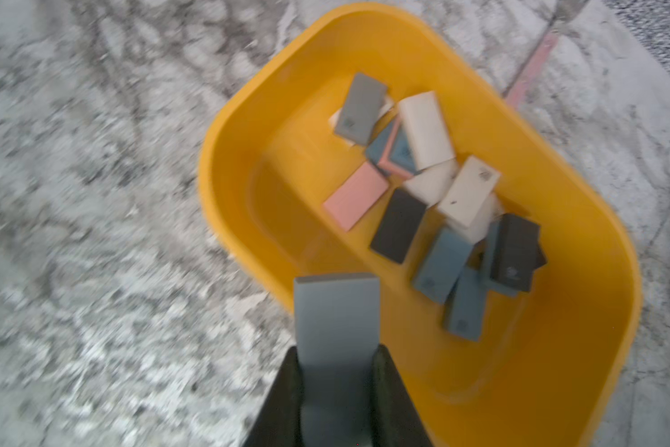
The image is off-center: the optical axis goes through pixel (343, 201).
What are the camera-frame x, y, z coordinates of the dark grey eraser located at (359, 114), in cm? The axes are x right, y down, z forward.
1.4, -5.2, 21.1
